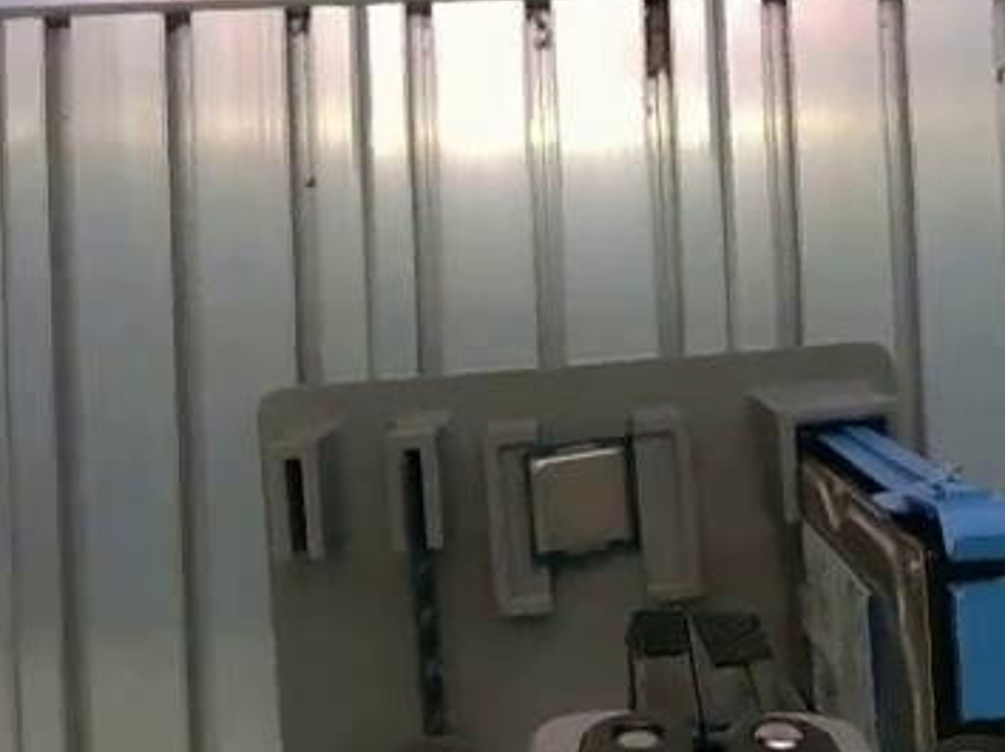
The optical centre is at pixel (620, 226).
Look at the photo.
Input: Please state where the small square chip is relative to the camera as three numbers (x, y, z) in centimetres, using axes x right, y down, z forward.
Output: (-1.4, 8.7, 35.4)
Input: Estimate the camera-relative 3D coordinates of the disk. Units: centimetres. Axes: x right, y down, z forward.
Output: (6.0, 7.0, 22.0)
